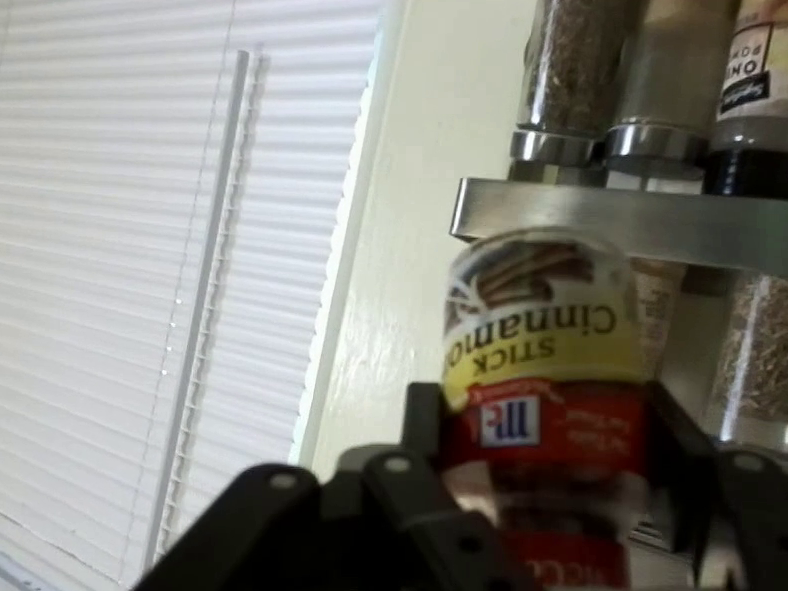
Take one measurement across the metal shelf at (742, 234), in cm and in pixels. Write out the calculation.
Actual size ≈ 2.4 cm
Edge pixels: (739, 269), (746, 199)
Size in the image = √((746 − 739)² + (269 − 199)²) = 70 px
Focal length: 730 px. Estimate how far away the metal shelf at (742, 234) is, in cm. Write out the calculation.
Depth = focal length × actual size / size in the image = 730 × 2.4 / 70 = 25.0 cm
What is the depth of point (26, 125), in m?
0.794
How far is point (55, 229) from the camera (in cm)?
74.2
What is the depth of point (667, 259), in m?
0.256
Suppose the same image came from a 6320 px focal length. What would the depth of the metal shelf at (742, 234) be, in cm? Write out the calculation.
Depth = focal length × actual size / size in the image = 6320 × 2.4 / 70 = 216.7 cm
